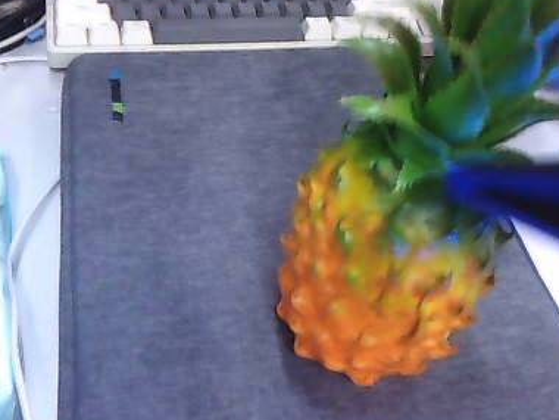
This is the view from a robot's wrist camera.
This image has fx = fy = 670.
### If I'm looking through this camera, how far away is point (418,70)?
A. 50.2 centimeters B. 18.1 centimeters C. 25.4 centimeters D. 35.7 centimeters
C

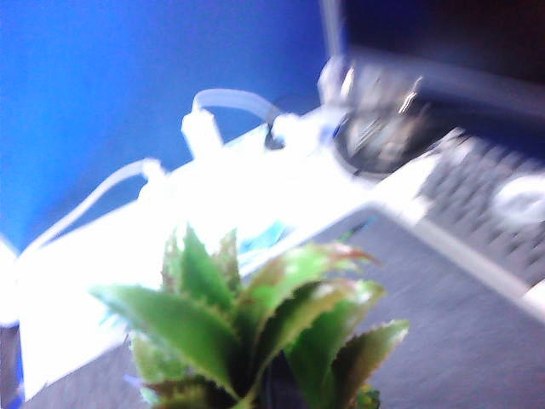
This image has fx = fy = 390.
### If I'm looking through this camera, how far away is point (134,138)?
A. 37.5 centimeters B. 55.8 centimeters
B

